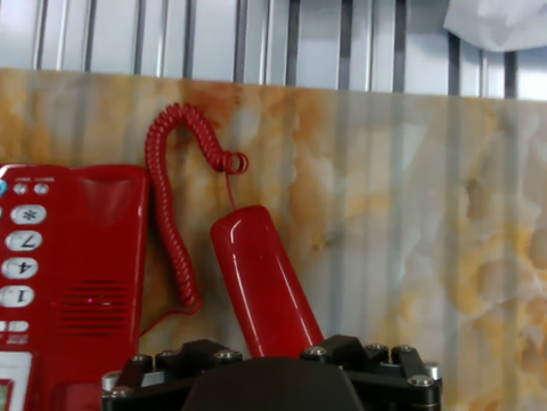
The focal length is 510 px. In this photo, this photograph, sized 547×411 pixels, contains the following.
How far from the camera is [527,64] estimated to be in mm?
377

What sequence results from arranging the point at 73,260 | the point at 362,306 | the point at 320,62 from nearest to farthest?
the point at 73,260 < the point at 362,306 < the point at 320,62

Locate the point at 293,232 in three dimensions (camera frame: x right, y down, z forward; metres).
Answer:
(0.014, 0.019, 0.370)

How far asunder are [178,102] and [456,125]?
0.662ft

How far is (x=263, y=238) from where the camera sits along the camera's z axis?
13.57 inches

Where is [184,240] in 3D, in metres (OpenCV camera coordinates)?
(-0.065, 0.025, 0.374)

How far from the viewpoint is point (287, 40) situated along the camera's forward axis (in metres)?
0.392

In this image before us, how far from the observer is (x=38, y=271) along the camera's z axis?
13.22 inches

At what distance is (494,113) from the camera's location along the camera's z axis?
1.224 ft

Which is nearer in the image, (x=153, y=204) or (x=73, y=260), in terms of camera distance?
(x=73, y=260)

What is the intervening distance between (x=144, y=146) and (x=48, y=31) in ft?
0.402

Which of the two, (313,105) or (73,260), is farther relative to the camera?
(313,105)

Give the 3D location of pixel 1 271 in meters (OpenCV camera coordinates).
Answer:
(-0.177, 0.043, 0.336)

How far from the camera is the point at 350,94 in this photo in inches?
15.03

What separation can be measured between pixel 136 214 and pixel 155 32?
147 mm

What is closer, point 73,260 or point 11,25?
point 73,260

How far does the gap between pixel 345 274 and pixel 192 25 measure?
0.221 m

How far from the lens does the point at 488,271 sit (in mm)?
358

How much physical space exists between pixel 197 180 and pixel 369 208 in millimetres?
127

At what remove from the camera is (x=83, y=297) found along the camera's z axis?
1.091ft

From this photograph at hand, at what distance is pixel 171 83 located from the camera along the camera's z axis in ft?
1.285

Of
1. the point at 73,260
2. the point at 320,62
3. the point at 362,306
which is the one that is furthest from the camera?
the point at 320,62

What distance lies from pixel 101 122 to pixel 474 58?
0.921 ft
